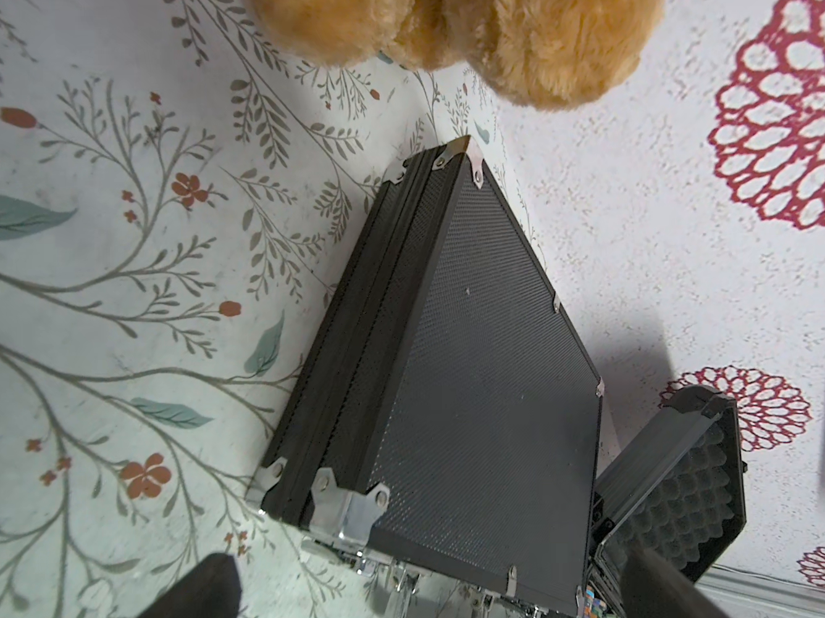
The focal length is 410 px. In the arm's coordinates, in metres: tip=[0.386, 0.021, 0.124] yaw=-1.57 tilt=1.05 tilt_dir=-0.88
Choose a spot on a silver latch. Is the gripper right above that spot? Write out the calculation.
Silver latch: pixel (348, 512)
Going straight down, the gripper lands at: (208, 497)
Offset right in the image ≈ 0.019 m
Offset up in the image ≈ 0.000 m
Image right, in the arm's axes = (cos(yaw), sin(yaw)) = (cos(-1.57), sin(-1.57)) = (0.001, -1.000)
Image up, in the arm's axes = (-sin(yaw), cos(yaw)) = (1.000, 0.001)
Move = offset right * image right + offset up * image up = 0.019 * (0.001, -1.000) + 0.000 * (1.000, 0.001) = (0.000, -0.019) m
New position = tip + move = (0.386, 0.021) + (0.000, -0.019) = (0.386, 0.002) m
Length of the move = sqrt(0.000^2 + (-0.019)^2) = 0.019 m
Lined up (within 0.02 m)? 0.019 < 0.02, so yes
